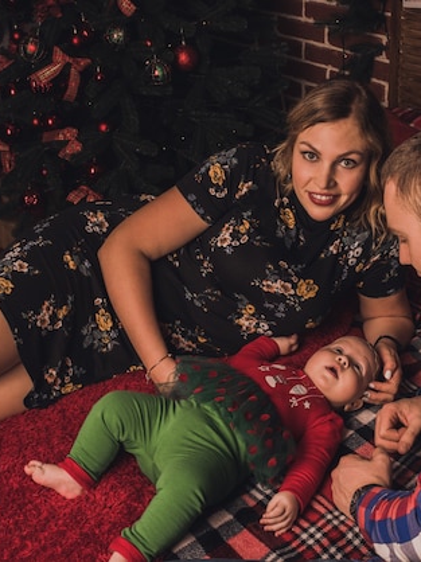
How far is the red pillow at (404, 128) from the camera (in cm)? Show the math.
Opposite edges: (386, 109), (407, 139)
Physical size ≈ 12.2 cm
Apparent size = sqrt((407 - 386)^2 + (139 - 109)^2) = 37 px
Focal length ≈ 740 px
Distance from the camera = focal length * physical size / apparent size = 740 * 12.2 / 37 = 244.0 cm
